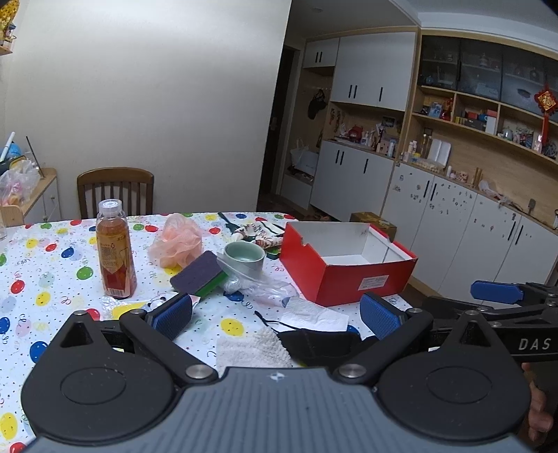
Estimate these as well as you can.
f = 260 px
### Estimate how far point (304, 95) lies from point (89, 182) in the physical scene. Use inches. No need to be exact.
It's about 111 inches.

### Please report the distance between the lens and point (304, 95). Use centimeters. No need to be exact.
That's 304 centimeters.

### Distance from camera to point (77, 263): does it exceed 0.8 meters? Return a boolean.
false

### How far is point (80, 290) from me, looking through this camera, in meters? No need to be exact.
Maybe 0.40 meters.

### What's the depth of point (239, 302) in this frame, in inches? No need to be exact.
Estimated at 19 inches.

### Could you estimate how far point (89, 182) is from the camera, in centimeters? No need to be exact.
The depth is 106 centimeters.

